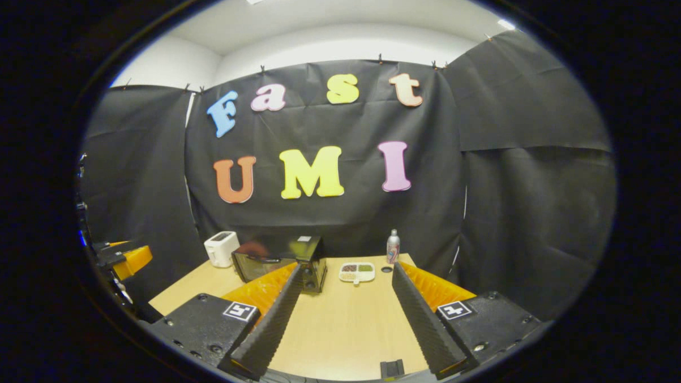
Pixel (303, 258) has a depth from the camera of 56.8 cm.
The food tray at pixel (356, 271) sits 72.8 cm from the camera.
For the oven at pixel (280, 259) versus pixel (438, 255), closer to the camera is the oven at pixel (280, 259).
